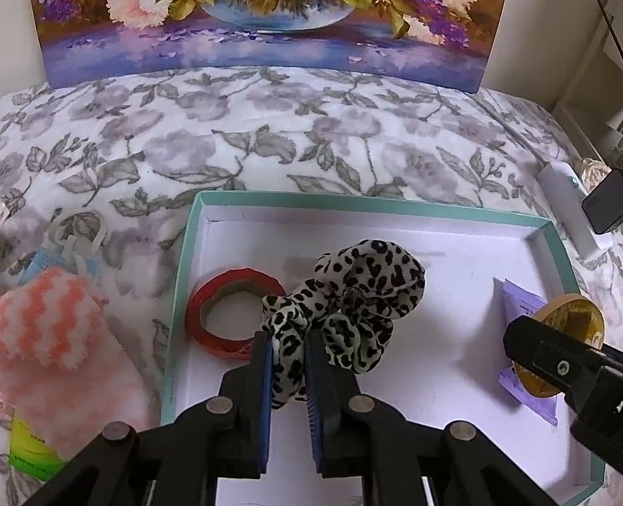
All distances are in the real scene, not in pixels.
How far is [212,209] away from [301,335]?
12.7cm

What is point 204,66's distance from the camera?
0.341 meters

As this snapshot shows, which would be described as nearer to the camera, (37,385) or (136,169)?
(37,385)

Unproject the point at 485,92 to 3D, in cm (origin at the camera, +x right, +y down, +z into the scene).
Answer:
(26.7, -23.9, 40.8)

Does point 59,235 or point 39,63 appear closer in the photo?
point 59,235

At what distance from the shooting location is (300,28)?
12.57 inches

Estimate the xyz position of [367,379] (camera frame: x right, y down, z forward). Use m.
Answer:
(0.034, 0.074, 0.184)

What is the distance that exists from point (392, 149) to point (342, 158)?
0.052 metres

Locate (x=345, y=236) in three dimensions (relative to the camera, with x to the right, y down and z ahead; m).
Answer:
(0.024, -0.011, 0.232)

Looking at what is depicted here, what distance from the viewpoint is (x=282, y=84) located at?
1.086 feet

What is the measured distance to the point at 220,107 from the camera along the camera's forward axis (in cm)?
29.9

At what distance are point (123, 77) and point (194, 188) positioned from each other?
9.40 inches

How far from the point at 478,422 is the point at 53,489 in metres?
0.220

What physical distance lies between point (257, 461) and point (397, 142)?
0.293 meters

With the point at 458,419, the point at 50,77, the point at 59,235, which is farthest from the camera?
the point at 50,77

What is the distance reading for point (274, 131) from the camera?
0.287 meters

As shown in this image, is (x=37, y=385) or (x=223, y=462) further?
(x=37, y=385)

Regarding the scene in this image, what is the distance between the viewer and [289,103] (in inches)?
12.27

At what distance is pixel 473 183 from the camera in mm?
290

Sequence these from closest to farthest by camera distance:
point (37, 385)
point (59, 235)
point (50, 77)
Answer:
1. point (37, 385)
2. point (59, 235)
3. point (50, 77)

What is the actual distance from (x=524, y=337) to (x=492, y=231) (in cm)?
16.5

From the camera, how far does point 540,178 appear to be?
31.2cm

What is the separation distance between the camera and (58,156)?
0.247 meters
